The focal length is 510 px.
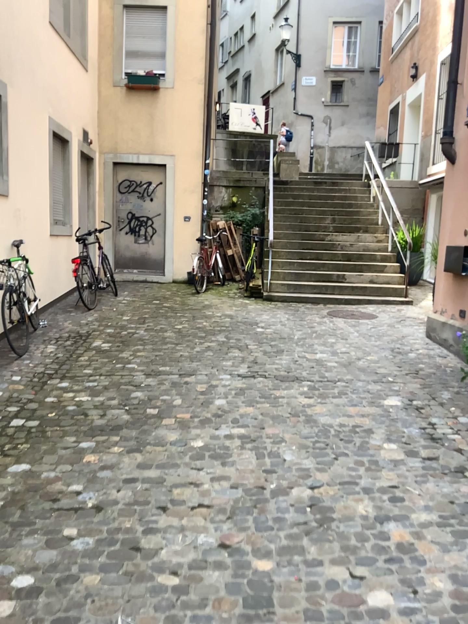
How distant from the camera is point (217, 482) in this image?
9.44 feet

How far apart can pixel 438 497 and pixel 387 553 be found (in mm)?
602

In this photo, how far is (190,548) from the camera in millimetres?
2336

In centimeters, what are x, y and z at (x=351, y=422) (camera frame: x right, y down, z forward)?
(85, 84, 369)

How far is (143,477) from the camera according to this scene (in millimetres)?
2918

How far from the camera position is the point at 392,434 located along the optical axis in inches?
138

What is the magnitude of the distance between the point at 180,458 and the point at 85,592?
1129mm

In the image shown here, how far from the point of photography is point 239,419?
12.2 ft

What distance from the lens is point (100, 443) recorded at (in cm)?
332

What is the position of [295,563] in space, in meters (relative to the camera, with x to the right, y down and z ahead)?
(0.27, 1.13, 2.25)

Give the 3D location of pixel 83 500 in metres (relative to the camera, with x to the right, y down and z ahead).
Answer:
(-0.79, 1.02, 2.70)

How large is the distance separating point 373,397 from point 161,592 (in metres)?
2.56

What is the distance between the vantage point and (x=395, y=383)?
4.50 metres

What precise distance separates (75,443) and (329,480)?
1610 millimetres

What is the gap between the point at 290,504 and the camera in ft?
8.77

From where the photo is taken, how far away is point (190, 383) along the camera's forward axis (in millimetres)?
4453
